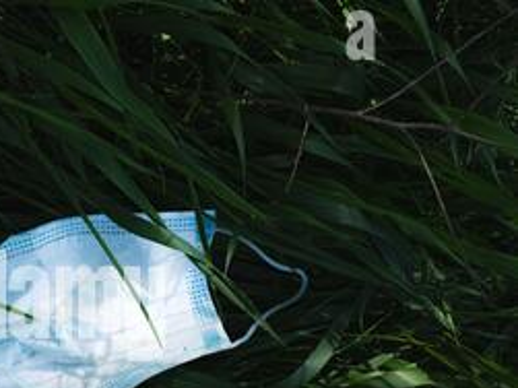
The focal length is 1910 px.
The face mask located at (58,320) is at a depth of 96 cm.
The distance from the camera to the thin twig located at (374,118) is 96 cm.
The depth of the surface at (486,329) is 101 cm.
